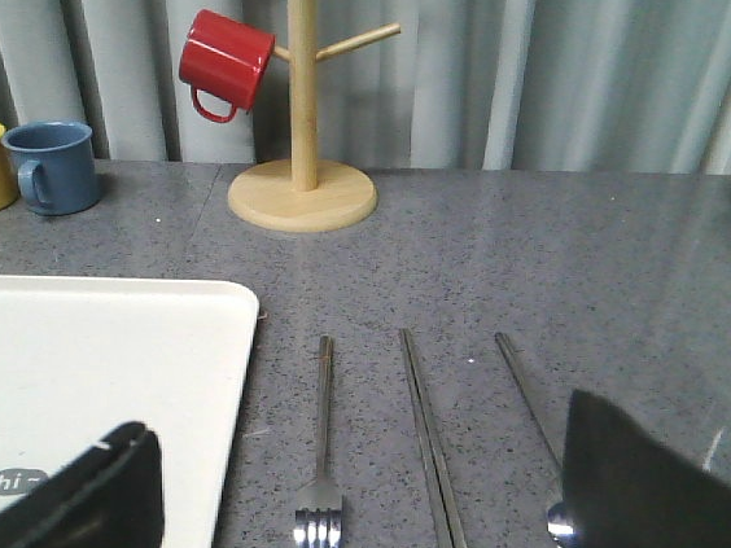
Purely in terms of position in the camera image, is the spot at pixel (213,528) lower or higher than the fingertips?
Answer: lower
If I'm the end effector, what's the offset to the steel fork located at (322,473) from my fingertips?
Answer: left 23 mm, down 150 mm and forward 198 mm
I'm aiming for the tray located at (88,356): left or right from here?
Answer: left
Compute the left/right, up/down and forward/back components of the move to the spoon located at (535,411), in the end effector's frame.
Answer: right 109 mm, down 143 mm and forward 254 mm
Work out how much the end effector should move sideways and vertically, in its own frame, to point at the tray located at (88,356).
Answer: left 184 mm and down 123 mm
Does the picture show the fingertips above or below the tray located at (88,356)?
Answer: below
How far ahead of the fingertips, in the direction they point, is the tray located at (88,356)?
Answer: roughly 288 mm
